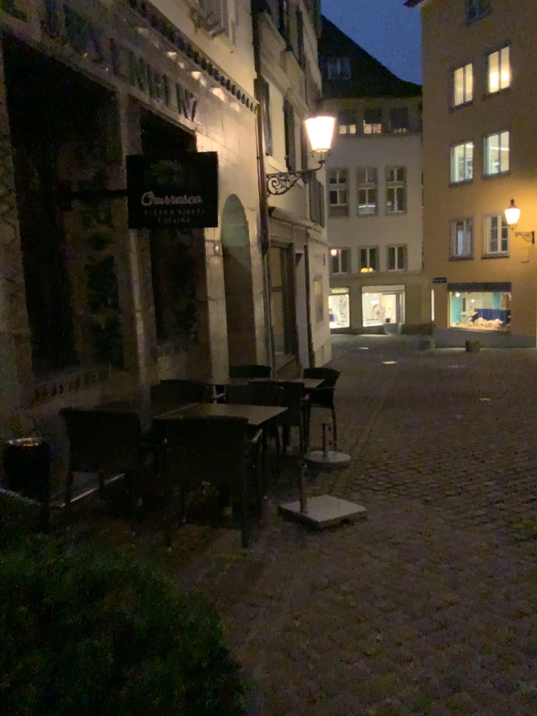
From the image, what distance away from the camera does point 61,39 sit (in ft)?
14.0

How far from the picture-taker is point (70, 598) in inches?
41.3

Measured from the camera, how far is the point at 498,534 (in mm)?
3438

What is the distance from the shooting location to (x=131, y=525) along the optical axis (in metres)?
3.77

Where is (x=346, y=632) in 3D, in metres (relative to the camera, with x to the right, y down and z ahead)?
(0.33, 1.17, 2.45)

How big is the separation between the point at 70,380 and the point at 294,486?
1980 mm

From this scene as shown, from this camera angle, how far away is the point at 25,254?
150 inches

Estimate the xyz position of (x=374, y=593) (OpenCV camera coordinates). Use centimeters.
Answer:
(51, 115, 280)

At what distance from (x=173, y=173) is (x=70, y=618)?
436 cm

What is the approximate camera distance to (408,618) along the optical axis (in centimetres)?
254

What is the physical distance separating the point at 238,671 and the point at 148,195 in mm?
4138

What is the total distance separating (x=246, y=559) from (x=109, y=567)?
7.51 feet

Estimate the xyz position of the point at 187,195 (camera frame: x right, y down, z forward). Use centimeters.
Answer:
(-66, -127, 483)

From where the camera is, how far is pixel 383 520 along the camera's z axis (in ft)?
12.4

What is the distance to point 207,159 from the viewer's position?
4934mm

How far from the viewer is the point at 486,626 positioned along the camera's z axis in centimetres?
244

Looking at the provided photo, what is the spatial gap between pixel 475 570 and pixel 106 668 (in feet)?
8.26
